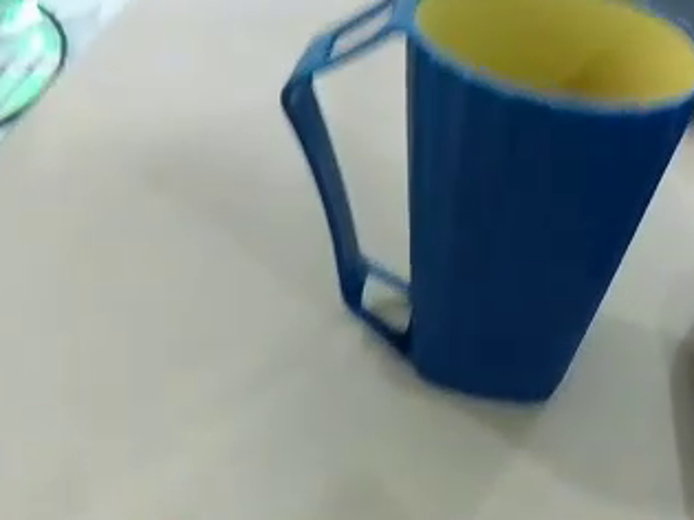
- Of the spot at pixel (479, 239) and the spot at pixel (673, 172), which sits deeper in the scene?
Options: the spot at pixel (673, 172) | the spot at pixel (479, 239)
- the spot at pixel (673, 172)
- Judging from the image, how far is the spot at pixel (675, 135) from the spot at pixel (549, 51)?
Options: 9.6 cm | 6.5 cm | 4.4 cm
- 6.5 cm
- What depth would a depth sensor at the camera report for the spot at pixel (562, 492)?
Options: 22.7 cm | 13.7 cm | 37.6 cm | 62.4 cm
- 22.7 cm
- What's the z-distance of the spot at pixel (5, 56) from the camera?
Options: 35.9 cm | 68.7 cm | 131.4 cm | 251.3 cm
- 68.7 cm
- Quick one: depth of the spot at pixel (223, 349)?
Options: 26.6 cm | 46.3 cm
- 26.6 cm
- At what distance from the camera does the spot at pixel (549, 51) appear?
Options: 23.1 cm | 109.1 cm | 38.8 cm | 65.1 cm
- 23.1 cm
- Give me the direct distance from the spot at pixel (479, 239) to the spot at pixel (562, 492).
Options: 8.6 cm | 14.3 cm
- 8.6 cm
